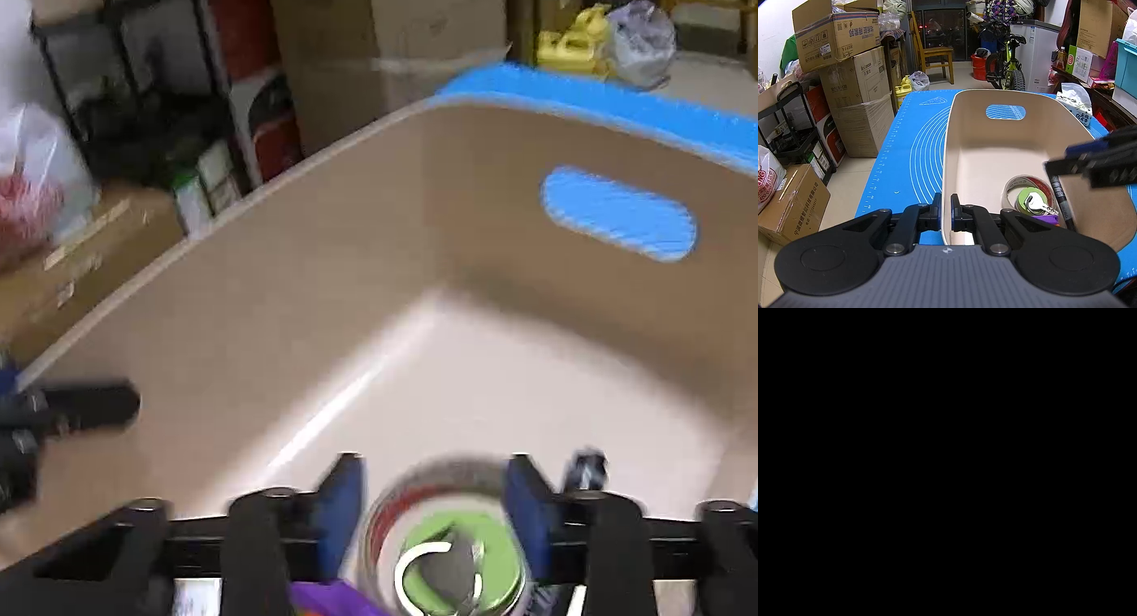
which one is more distant the tin at pixel (x=458, y=562) or the surface at (x=276, y=353)
the surface at (x=276, y=353)
I want the depth gap: how far behind the surface at (x=622, y=262) is the surface at (x=596, y=40)?
1102 mm
please estimate depth for the surface at (x=740, y=141)
438 mm
depth of the surface at (x=350, y=615)
184 mm
